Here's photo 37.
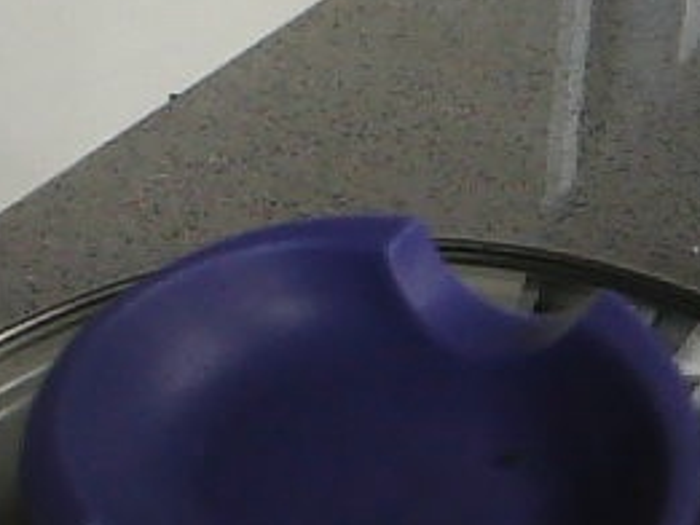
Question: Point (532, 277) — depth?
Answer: 21.8 cm

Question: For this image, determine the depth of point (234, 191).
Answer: 48.0 cm

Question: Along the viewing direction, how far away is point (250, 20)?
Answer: 55.7 cm

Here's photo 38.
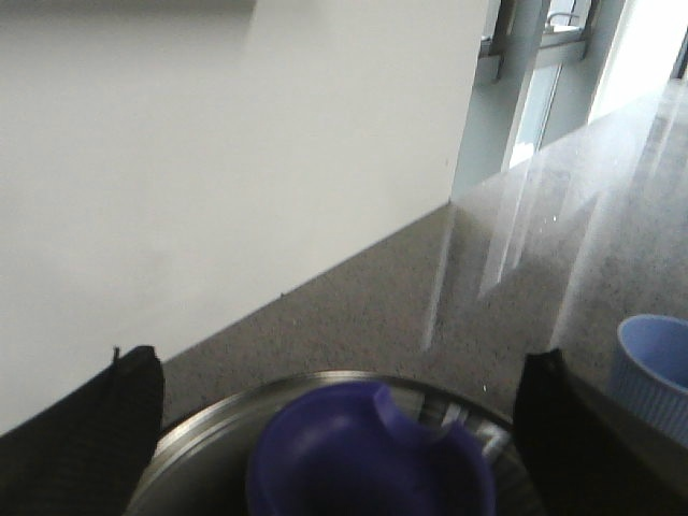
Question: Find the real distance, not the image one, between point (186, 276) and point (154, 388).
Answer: 33.9 cm

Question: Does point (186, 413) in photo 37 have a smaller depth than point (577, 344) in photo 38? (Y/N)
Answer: Y

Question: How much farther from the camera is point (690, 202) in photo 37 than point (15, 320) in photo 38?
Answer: 14.4 cm

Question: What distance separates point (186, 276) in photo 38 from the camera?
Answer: 43.0 cm

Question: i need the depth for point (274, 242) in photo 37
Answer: 15.4 cm

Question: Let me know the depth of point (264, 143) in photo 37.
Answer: 50.4 cm

